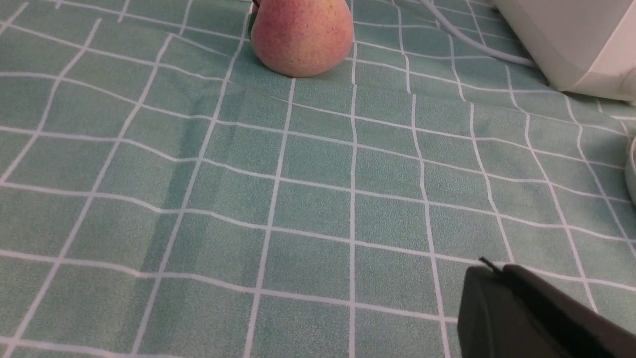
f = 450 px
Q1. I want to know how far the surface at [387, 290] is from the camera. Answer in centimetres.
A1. Roughly 23.0 centimetres.

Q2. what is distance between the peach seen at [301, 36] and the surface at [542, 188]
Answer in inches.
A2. Roughly 8.0 inches.

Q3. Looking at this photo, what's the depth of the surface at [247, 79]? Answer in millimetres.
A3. Roughly 322 millimetres.

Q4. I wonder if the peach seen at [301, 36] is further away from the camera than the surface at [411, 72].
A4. Nope.

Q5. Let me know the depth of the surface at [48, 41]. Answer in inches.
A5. Roughly 11.6 inches.

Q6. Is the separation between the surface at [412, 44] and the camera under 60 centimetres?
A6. Yep.

